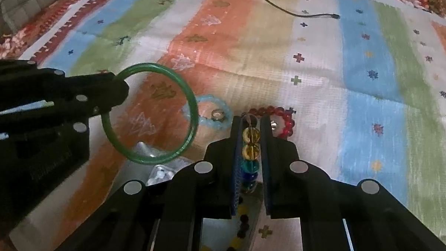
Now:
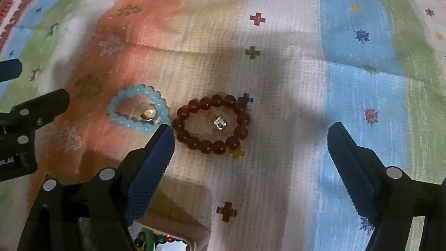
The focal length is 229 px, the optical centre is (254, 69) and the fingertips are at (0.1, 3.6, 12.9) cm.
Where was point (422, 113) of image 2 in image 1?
[418, 131]
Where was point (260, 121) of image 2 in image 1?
[301, 126]
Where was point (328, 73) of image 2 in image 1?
[348, 97]
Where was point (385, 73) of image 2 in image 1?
[389, 101]
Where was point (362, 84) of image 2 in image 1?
[372, 108]
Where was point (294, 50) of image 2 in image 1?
[324, 80]
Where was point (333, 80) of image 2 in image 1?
[351, 102]
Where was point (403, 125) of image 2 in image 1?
[403, 139]
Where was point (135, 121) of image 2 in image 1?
[207, 119]
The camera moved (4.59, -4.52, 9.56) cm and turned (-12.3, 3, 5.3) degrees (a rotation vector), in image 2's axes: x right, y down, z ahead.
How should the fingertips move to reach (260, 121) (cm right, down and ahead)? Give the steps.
In image 1: (301, 126)
Lens distortion: small
Without the rotation = (301, 126) rotated by (12.3, -3, -5.3) degrees = (290, 72)
Disparity in y = 72 - 121 = -49 px
Pixels from centre = 72 - 69 = 3 px
Depth = (focal length * move down - pixels from centre * move ahead) / disparity = (229 * (-4.52) - 3 * 9.56) / (-49) = (-1035.08 - 28.68) / (-49) = -1063.76 / (-49) = 21.7 cm
Right of the camera = (x - centre x) * depth / focal length = (260 - 254) * 21.7 / 229 = 0.6 cm
Down from the camera = (y - centre y) * depth / focal length = (121 - 69) * 21.7 / 229 = 4.9 cm
Offset = (right, down, depth) - fingertips = (0.6, 4.9, 21.7) - (0.1, 3.6, 12.9) = (0.5, 1.3, 8.8) cm
Between the fingers? no
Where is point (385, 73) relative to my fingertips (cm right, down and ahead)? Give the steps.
In image 1: (389, 101)
Lens distortion: too large to triangulate
Depth by eye ≈ 25.2 cm
Right of the camera ≈ 16.3 cm
Down from the camera ≈ 0.6 cm
Offset = (right, down, depth) - fingertips = (16.3, 0.6, 25.2) - (0.1, 3.6, 12.9) = (16.2, -3.0, 12.3) cm
Between the fingers? no
